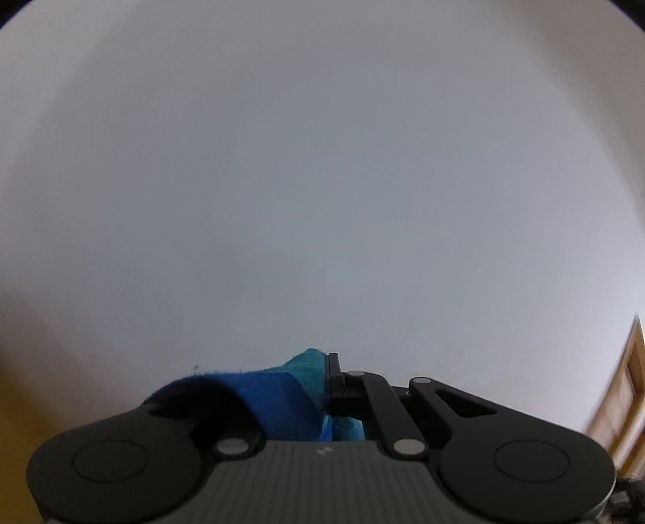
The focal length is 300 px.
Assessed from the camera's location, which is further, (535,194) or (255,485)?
(535,194)

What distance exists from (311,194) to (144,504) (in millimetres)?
428

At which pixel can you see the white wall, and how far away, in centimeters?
(323, 181), 42.9 centimeters

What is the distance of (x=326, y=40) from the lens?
0.39 meters

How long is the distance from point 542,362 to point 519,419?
0.63 meters

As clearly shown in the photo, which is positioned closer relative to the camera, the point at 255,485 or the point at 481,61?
the point at 255,485

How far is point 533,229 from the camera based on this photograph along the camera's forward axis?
0.46 m

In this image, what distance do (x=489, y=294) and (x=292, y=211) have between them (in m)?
0.36

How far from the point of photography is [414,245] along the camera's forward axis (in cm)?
45.5

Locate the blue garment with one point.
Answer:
(278, 399)

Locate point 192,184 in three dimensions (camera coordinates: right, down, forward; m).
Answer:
(-0.194, -0.139, 0.399)

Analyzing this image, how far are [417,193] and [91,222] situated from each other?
531 millimetres

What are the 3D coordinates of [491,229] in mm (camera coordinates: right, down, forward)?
(288, -84, 460)

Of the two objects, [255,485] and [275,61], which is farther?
[275,61]

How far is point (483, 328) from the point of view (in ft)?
1.57

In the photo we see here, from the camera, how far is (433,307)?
1.538ft

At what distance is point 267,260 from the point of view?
439 mm

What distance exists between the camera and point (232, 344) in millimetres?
454

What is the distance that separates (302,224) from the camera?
1.432ft
